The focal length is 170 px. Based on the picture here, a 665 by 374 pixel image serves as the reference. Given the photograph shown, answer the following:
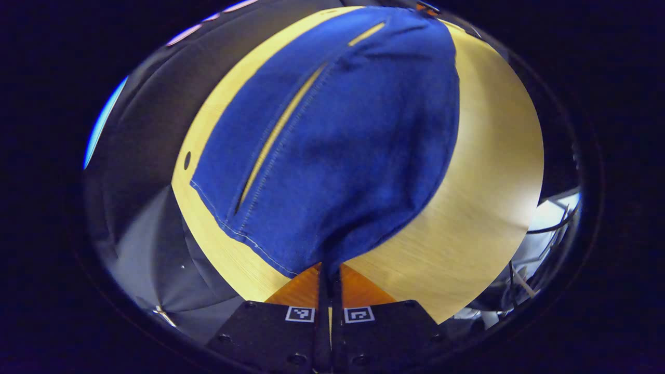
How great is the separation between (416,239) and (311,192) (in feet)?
0.335

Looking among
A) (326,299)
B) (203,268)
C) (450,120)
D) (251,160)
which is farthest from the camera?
(203,268)

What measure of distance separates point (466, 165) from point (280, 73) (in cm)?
28.8

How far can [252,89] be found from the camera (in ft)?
0.699

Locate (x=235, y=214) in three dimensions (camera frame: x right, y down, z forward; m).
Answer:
(-0.128, 0.036, 0.191)

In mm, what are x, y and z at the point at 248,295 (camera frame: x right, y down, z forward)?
(-127, 182, 181)

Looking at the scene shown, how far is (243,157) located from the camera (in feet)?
0.646

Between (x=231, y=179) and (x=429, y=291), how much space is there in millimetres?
277

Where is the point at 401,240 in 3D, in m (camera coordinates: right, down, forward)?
(0.057, 0.047, 0.122)

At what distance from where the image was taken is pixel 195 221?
9.68 inches

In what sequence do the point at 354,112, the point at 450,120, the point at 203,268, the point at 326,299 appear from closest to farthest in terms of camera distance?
1. the point at 326,299
2. the point at 450,120
3. the point at 354,112
4. the point at 203,268

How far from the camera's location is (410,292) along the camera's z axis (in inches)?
4.38

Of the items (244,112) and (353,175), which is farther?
(244,112)

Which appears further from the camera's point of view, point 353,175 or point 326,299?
point 353,175

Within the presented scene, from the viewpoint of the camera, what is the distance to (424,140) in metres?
0.117

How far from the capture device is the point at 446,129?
0.357ft

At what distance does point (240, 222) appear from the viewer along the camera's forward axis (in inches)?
7.21

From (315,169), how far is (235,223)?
13.6 cm

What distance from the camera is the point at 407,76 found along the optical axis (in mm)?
124

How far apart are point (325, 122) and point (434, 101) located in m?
0.112

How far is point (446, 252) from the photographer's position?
0.106 metres

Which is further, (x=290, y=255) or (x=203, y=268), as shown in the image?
(x=203, y=268)

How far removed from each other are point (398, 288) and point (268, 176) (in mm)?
183
